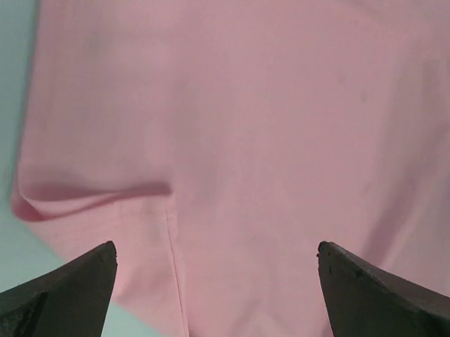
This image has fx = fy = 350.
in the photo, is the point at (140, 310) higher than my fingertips no
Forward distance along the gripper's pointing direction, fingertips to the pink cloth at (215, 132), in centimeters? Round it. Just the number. 13
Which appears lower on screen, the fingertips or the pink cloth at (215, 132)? the fingertips
